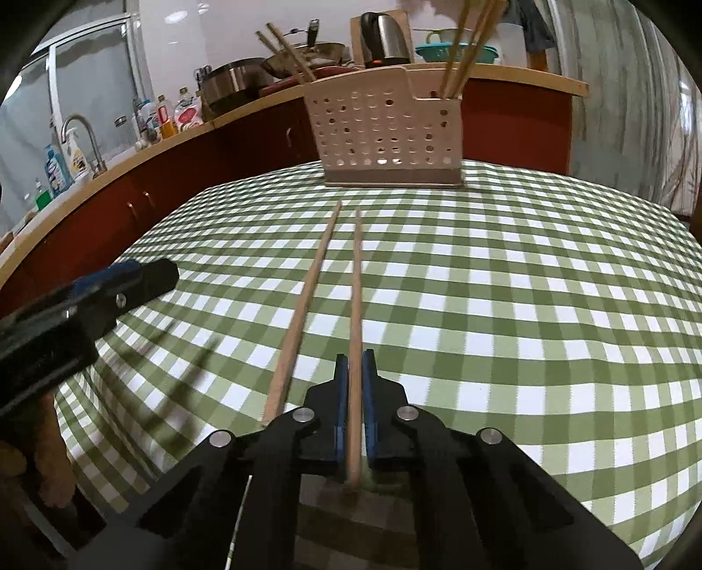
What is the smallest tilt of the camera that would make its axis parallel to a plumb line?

51°.

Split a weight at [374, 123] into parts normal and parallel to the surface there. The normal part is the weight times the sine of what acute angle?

0°.

